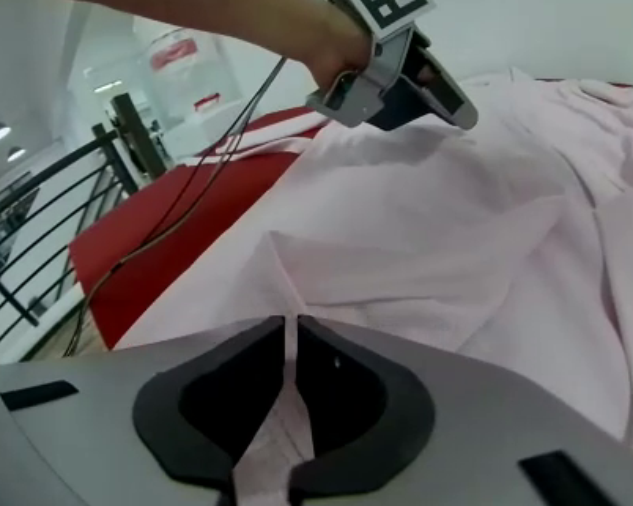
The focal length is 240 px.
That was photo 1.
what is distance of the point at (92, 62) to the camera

1942 mm

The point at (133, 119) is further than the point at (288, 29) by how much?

1263 mm

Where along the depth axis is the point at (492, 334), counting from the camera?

105 mm

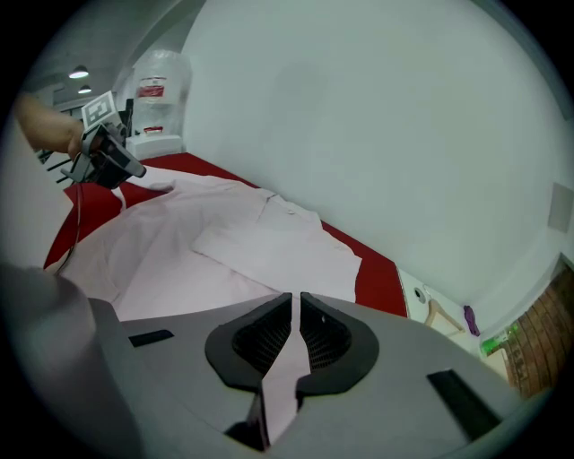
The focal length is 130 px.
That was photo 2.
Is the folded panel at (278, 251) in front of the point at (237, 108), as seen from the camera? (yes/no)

yes

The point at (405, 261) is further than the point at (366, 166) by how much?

62 mm

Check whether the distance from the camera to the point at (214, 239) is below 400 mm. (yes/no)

yes

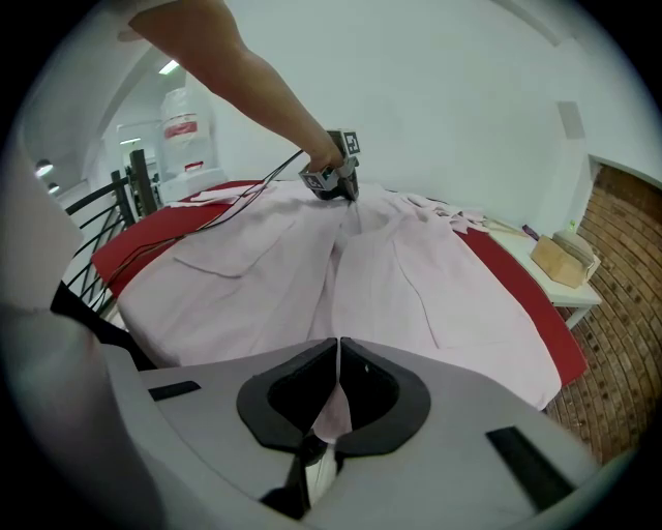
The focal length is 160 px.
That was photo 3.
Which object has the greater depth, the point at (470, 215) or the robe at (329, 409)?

the point at (470, 215)

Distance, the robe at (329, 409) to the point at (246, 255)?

197 mm

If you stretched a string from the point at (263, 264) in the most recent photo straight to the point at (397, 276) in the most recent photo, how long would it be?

162 mm

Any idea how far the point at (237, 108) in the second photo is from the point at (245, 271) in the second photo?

607 mm

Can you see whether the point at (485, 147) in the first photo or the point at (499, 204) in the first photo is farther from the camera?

the point at (485, 147) in the first photo

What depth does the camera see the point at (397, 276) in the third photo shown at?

175 mm

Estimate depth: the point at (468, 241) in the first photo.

146 mm

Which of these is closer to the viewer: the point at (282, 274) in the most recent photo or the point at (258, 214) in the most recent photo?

the point at (282, 274) in the most recent photo

